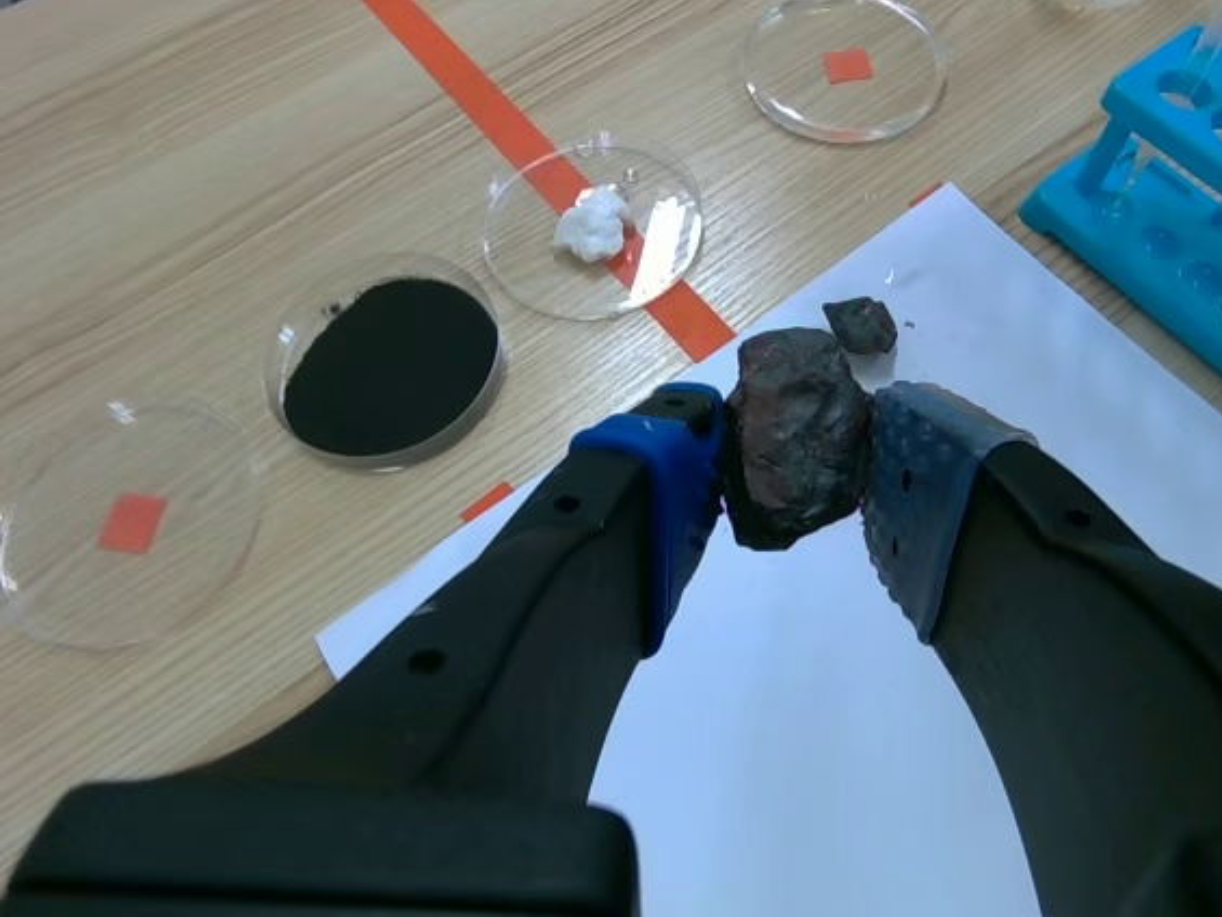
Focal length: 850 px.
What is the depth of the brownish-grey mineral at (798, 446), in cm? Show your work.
True size ~ 3.6 cm
Endpoints: (798, 329), (798, 539)
Size in pixels = 539 - 329 = 210 px
Distance from the camera = focal length * true size / size in pixels = 850 * 3.6 / 210 = 14.6 cm
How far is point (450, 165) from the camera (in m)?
0.36
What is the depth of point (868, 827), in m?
0.25
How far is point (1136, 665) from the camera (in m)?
0.08
